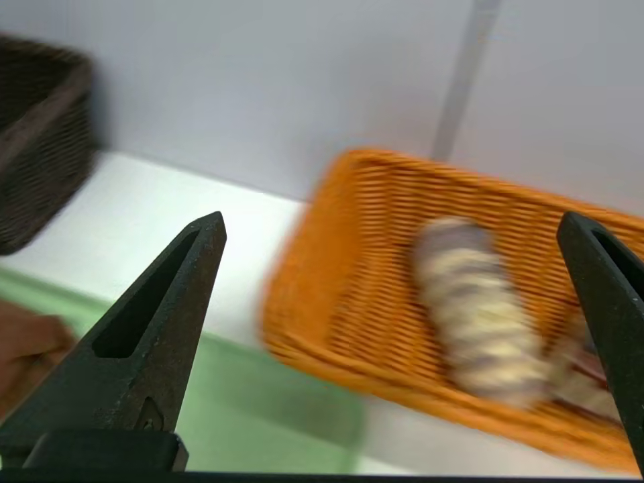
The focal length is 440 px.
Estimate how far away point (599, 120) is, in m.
0.30
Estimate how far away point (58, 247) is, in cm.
37.8
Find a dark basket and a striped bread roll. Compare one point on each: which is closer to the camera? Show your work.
Dark basket: at (13, 82), depth ≈ 38.7 cm
Striped bread roll: at (490, 341), depth ≈ 28.5 cm
Compare the depths: 28.5 < 38.7
Answer: striped bread roll
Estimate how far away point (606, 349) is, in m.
0.09
